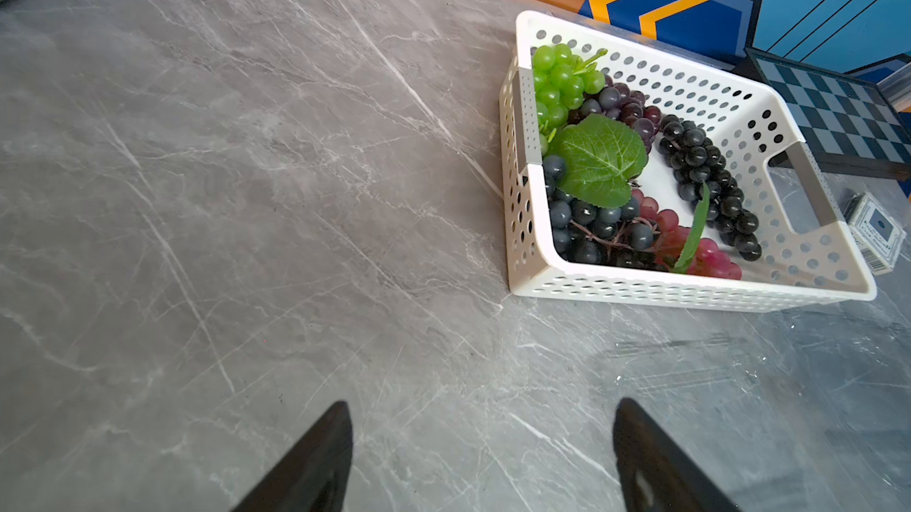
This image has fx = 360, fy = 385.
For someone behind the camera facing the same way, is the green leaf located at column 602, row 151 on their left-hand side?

no

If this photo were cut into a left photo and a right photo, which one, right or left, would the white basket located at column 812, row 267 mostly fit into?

right

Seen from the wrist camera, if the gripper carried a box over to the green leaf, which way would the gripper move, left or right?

right

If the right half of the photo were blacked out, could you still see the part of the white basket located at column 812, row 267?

no

